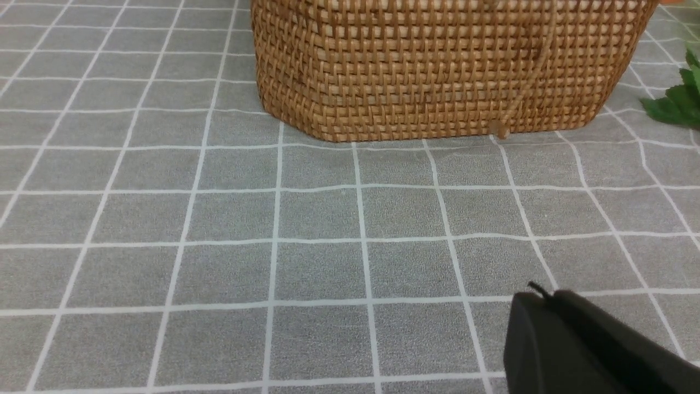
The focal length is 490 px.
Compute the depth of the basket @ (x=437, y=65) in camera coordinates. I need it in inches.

12 inches

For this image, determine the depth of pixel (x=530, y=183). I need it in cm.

31 centimeters

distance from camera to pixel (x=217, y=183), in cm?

30 centimeters

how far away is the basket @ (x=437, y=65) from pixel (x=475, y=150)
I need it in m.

0.06 meters

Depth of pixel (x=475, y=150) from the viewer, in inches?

13 inches

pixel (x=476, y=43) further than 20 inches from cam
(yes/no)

no

